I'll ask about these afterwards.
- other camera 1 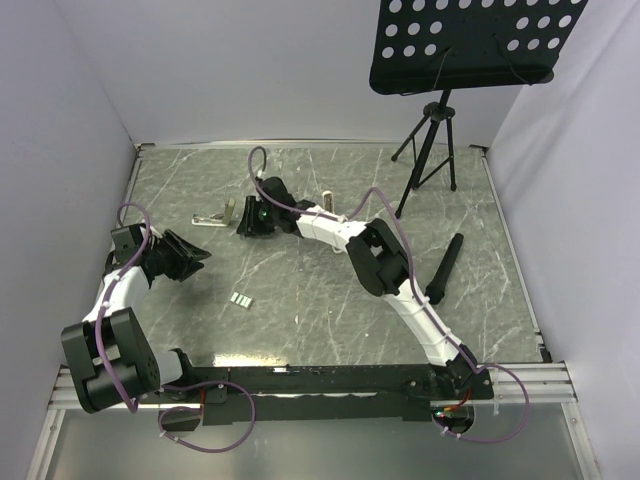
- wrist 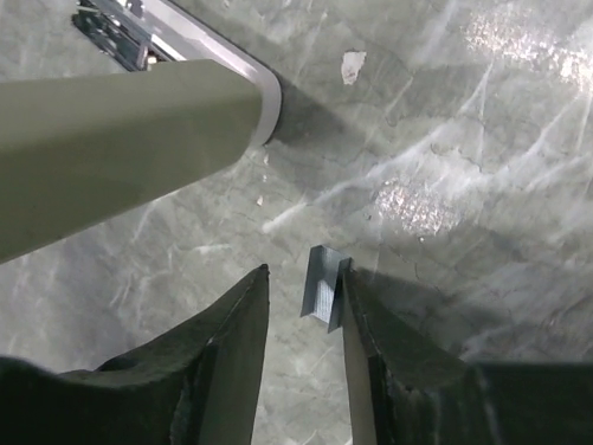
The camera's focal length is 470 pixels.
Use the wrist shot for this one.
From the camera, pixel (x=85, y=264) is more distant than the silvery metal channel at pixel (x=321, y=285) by 0.135 meters.
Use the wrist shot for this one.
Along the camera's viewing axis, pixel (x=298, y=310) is 0.171 meters out.
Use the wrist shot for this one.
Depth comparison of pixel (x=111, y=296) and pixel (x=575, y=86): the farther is pixel (x=111, y=296).
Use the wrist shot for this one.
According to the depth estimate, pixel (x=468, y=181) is 0.120 meters from the camera.
